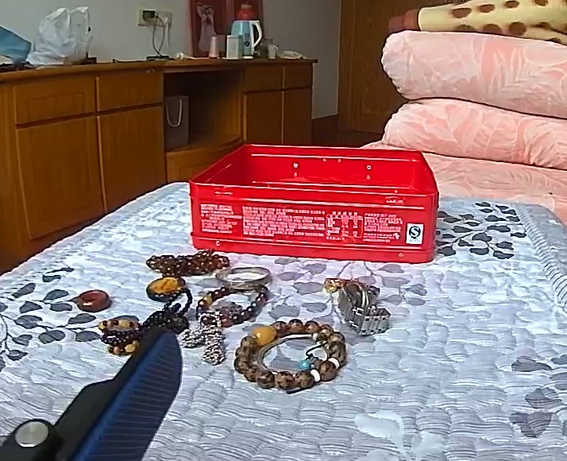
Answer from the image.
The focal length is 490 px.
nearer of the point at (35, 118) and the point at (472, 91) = point at (472, 91)
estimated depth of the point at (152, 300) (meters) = 0.4
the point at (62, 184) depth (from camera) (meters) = 1.7
